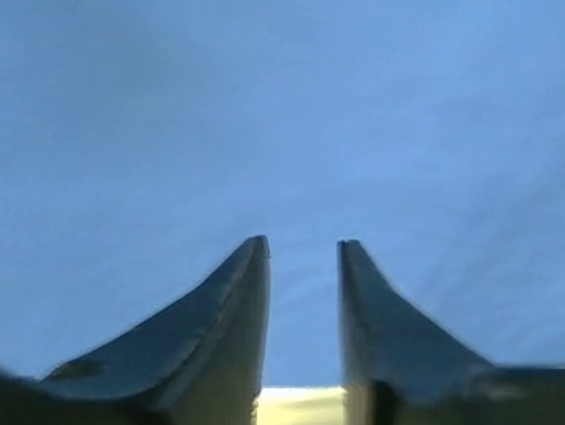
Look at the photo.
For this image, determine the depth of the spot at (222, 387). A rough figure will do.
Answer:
0.09 m
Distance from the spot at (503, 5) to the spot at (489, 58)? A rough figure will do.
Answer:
0.03 m
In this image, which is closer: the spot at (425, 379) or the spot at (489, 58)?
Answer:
The spot at (425, 379)
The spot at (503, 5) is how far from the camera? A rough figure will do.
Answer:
0.28 m
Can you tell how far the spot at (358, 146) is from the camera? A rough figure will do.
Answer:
0.30 m
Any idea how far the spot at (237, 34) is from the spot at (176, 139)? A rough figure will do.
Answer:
0.05 m
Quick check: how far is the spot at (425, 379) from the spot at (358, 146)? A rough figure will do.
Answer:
0.23 m
